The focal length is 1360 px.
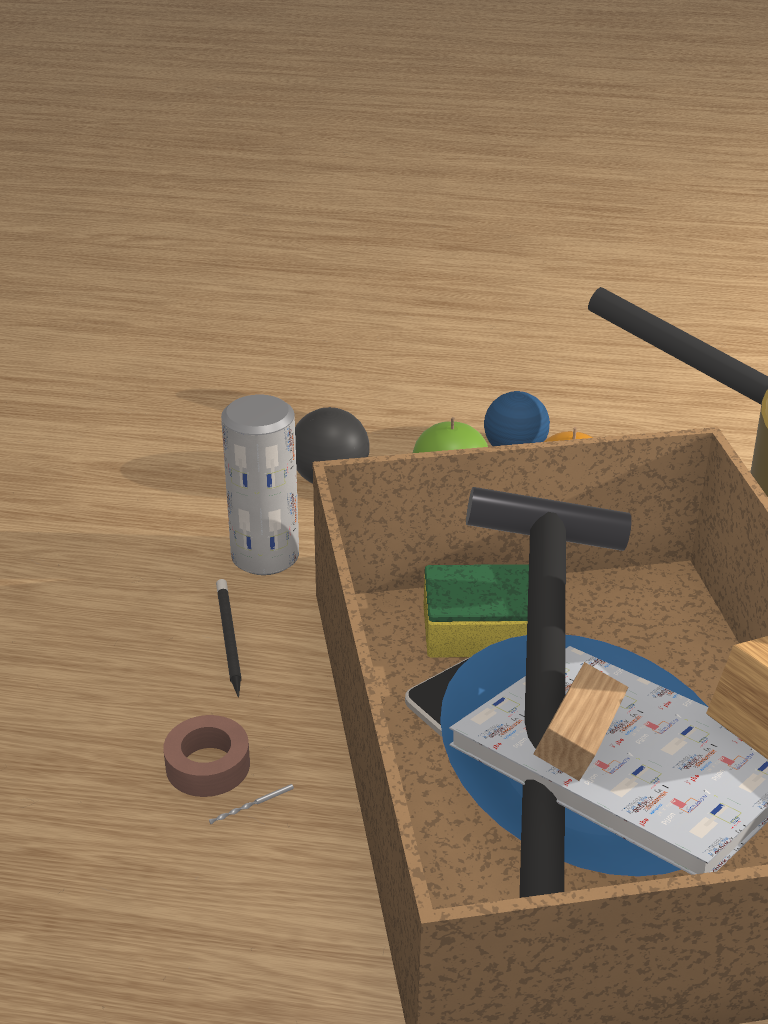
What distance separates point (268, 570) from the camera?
103.7 cm

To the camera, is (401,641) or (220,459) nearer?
(401,641)

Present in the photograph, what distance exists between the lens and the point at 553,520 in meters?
0.920

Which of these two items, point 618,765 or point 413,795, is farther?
point 413,795

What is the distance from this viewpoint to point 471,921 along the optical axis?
0.639 metres

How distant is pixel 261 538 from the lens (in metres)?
1.019

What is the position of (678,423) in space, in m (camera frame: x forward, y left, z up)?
(1.233, -0.267, 0.080)

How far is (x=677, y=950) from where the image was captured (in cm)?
68.0

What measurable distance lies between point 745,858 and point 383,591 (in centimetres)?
33.6

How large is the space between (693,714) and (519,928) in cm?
22.7

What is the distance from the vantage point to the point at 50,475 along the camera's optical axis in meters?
1.155

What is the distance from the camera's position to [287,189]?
5.516 ft

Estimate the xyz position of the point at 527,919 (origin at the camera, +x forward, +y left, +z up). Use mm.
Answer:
(645, -68, -194)

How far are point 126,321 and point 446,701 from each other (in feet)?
2.271

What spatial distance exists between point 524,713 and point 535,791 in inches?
2.50

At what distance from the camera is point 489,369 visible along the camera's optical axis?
1.313 metres

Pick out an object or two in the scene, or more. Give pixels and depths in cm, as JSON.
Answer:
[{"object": "hammer", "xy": [545, 647], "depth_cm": 84.5}]

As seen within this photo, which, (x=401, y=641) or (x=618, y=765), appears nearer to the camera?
(x=618, y=765)
